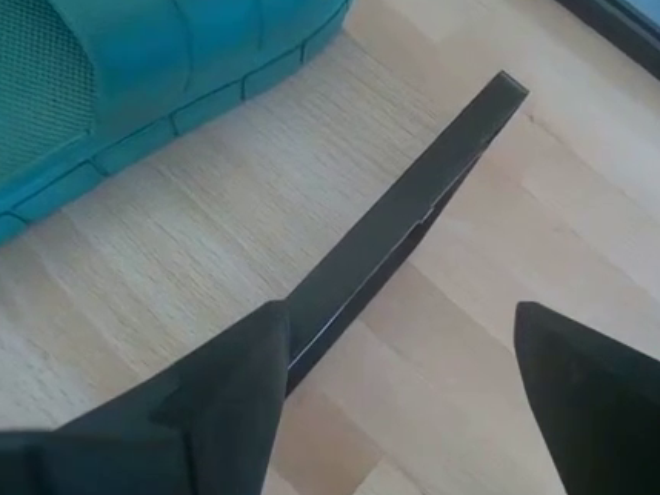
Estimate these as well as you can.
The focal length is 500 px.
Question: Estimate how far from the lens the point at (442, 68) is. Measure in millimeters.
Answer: Roughly 354 millimeters.

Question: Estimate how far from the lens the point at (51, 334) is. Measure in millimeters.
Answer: Roughly 296 millimeters.

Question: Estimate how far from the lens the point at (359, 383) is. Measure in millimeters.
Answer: Roughly 293 millimeters.

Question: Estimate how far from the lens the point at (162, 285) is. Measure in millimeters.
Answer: Roughly 305 millimeters.

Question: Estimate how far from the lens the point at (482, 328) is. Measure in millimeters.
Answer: Roughly 304 millimeters.

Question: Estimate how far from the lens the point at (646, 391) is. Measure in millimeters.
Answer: Roughly 65 millimeters.

